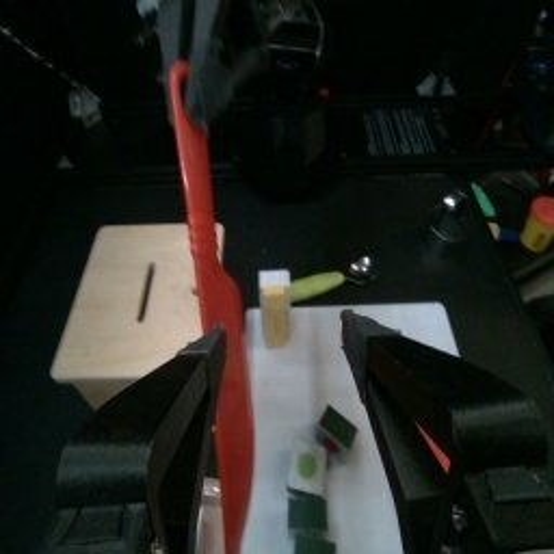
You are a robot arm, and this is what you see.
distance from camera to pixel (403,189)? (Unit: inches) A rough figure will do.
23 inches.
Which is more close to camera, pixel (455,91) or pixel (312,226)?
Pixel (312,226) is the nearer one.
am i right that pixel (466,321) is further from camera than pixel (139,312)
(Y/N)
Y.
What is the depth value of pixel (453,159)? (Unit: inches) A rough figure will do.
I'd say 24 inches.
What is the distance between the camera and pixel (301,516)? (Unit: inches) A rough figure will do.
Somewhere near 12 inches.
